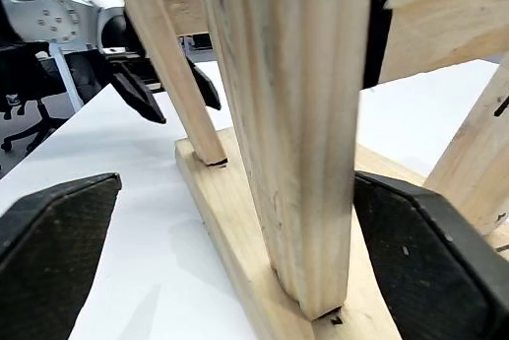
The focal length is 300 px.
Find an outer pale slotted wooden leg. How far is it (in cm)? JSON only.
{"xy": [144, 2], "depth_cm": 17.6}
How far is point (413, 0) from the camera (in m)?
0.074
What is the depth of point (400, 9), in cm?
7.4
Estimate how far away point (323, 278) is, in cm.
10.7
